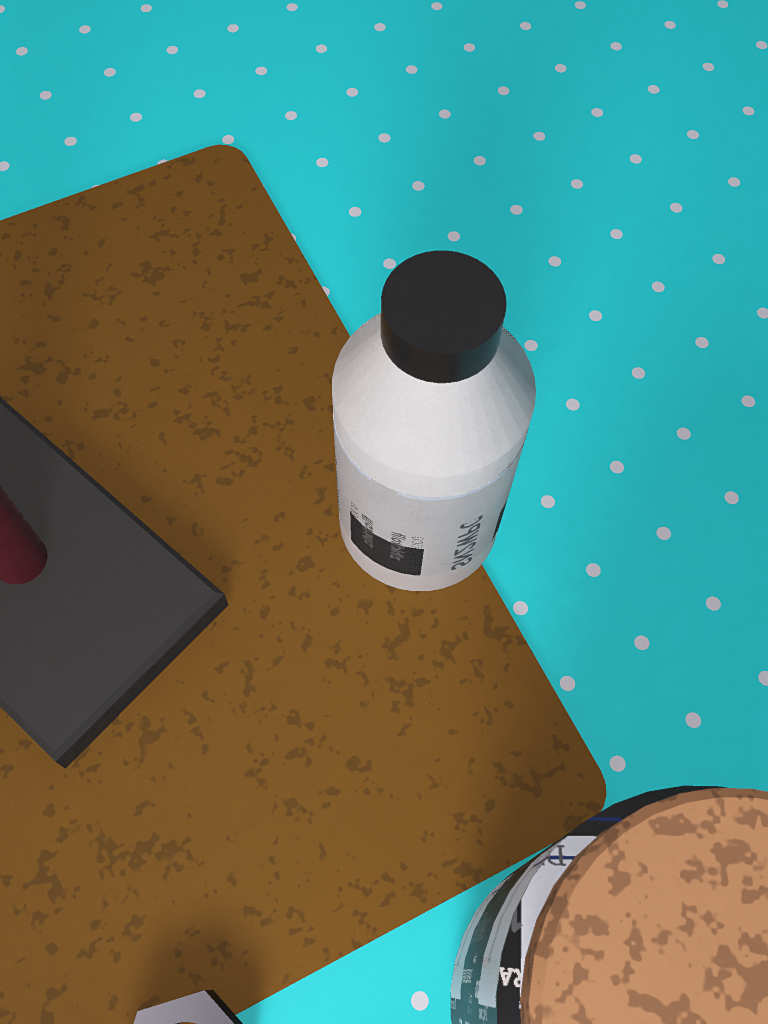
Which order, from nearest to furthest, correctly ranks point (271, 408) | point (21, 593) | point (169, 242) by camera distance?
point (21, 593), point (271, 408), point (169, 242)

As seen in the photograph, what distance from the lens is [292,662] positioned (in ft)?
1.096

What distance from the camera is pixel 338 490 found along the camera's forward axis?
324mm

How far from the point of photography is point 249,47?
45.4 cm

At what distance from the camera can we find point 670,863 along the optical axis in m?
0.180

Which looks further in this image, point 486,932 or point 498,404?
point 498,404

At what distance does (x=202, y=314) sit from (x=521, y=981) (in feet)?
0.909

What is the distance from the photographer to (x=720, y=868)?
7.09 inches

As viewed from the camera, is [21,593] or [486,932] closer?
[486,932]

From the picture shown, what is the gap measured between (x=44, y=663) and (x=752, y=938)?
0.729ft

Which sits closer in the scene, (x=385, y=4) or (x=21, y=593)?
(x=21, y=593)

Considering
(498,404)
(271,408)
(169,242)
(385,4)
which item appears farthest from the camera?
(385,4)

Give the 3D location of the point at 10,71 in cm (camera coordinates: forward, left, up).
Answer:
(44.5, 16.3, 19.3)

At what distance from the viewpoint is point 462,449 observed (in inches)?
10.32

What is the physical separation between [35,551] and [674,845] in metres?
0.218

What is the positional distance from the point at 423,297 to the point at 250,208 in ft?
0.638

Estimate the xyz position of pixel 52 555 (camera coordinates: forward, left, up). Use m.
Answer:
(0.332, 0.108, -0.014)

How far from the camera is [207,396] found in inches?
14.78

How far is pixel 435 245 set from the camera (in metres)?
0.409

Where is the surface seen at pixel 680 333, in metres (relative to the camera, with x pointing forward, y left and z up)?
(0.394, -0.115, 0.069)

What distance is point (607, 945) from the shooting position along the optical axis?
6.88 inches

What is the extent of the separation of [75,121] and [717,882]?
0.393 metres

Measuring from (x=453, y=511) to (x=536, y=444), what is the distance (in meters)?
0.095
